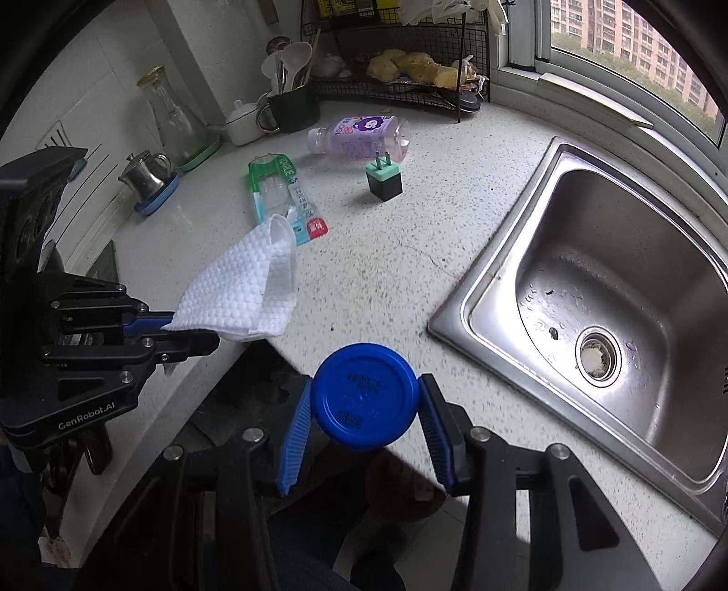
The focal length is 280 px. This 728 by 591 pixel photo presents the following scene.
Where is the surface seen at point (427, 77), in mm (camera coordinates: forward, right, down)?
(329, 102, -380)

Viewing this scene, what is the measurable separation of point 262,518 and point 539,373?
0.203m

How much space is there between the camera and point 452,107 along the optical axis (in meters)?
0.344

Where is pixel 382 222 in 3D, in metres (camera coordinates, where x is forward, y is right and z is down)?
(0.274, 0.017, -0.089)

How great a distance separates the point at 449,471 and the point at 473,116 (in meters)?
0.508

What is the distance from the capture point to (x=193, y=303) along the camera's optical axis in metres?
0.137

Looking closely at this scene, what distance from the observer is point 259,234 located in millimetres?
148

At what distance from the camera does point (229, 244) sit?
0.310 m

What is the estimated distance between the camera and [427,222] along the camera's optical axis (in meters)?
0.263

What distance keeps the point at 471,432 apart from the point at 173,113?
0.699m

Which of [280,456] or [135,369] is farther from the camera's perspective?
[135,369]

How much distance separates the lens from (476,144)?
0.319m

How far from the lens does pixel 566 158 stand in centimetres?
29.2

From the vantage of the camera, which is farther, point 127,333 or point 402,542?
point 402,542

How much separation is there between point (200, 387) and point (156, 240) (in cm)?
29.4

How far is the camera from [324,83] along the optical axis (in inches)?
18.04

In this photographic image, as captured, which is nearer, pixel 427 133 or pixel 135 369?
pixel 135 369

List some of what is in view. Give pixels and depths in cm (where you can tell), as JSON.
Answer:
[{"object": "blue bottle cap", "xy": [365, 394], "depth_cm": 10.7}, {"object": "steel sink", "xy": [605, 318]}, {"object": "small steel pot", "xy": [148, 175], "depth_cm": 38.6}, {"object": "utensil cup", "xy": [294, 109], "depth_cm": 39.8}]
